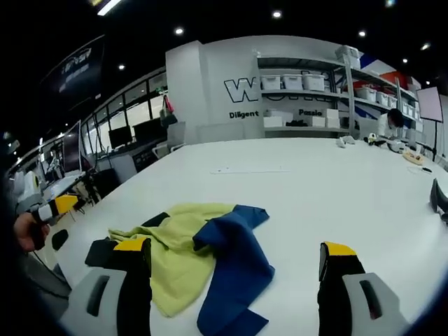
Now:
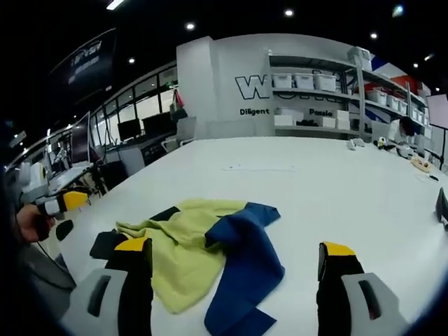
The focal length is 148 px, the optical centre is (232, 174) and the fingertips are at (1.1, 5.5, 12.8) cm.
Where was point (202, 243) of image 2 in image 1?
[191, 247]
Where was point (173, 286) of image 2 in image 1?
[164, 289]
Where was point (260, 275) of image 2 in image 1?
[249, 276]
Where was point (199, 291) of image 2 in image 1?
[189, 295]
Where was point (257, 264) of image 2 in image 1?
[246, 265]
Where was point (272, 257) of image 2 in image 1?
[260, 258]
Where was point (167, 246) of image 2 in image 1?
[157, 250]
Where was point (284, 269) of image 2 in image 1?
[274, 269]
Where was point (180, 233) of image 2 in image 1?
[169, 238]
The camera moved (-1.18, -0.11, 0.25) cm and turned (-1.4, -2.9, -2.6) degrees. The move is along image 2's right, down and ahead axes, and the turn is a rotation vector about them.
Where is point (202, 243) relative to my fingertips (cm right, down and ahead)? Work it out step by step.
Same point in image 1: (191, 247)
Lens distortion: too large to triangulate
Depth by eye: about 21.3 cm
Right of the camera: about -4.7 cm
Down from the camera: about 10.8 cm
From the fingertips = (right, down, depth) - fingertips = (-4.7, 10.8, 21.3) - (1.1, 5.5, 12.8) = (-5.8, 5.3, 8.5) cm
Is that point where the fingertips would close? no
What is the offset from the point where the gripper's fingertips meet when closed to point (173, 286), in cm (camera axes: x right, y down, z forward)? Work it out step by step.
Same point in image 1: (164, 289)
Lens distortion: too large to triangulate
Depth by eye: about 15.5 cm
Right of the camera: about -8.5 cm
Down from the camera: about 16.0 cm
From the fingertips = (right, down, depth) - fingertips = (-8.5, 16.0, 15.5) - (1.1, 5.5, 12.8) = (-9.6, 10.5, 2.7) cm
Is that point where the fingertips would close? no
